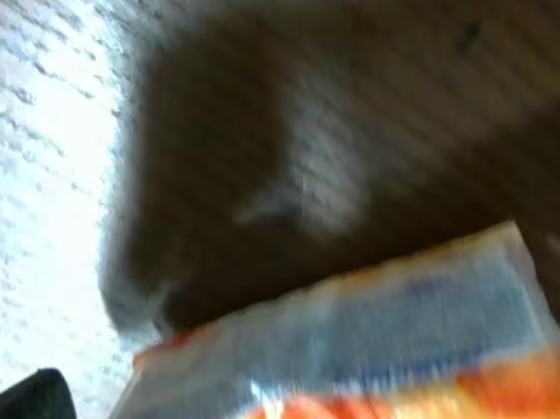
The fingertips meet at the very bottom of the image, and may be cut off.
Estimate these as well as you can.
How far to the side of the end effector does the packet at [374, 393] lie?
0.5cm to the right
